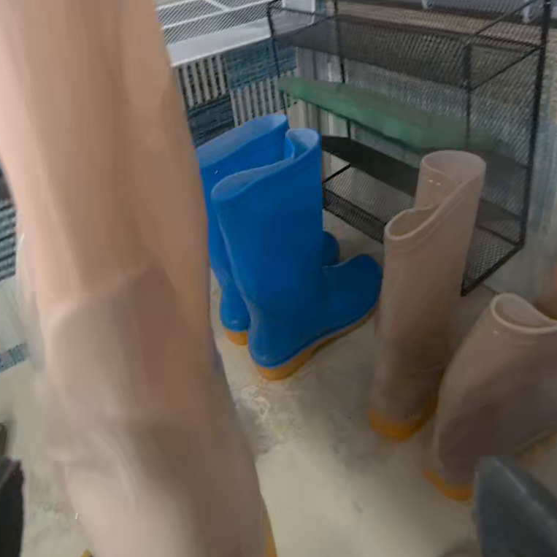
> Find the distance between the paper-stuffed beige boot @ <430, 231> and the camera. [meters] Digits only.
0.410
